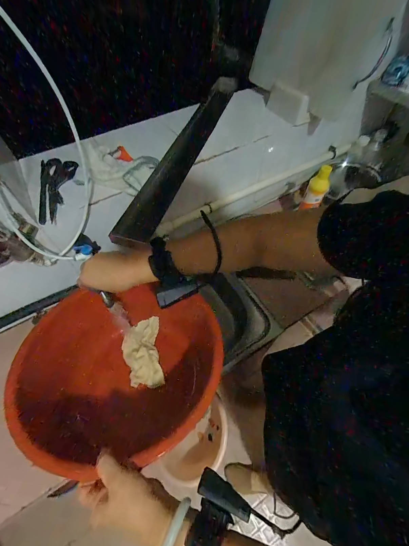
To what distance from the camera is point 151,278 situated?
1.263 feet

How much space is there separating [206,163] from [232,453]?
1.200m

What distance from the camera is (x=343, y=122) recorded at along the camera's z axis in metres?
0.758

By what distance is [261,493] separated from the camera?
0.984 meters

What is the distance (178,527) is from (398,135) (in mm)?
1224

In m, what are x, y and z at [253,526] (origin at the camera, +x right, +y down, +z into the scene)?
(0.194, 1.009, 0.952)

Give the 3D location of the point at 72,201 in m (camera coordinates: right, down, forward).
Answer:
(-0.281, -0.152, 0.509)

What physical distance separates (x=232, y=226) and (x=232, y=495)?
0.613 meters

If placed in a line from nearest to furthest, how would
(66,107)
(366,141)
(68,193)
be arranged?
(66,107)
(68,193)
(366,141)

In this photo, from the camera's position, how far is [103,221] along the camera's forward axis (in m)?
0.565

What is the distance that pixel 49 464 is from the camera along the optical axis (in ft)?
1.082

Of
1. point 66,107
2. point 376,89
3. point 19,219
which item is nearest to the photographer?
point 66,107

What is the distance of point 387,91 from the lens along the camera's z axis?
702 mm

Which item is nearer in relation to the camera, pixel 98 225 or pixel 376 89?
pixel 98 225

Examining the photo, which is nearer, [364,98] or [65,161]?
[65,161]

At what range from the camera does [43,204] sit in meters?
0.513

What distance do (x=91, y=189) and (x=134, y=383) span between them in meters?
0.450

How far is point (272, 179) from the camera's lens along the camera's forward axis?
2.687ft

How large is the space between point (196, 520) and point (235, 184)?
73.2 cm

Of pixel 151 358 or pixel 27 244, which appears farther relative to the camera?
pixel 151 358

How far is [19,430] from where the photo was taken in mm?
353

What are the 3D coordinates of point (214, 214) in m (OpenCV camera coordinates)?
(0.031, -0.176, 0.720)

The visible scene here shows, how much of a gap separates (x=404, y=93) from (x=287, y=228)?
53.3 centimetres
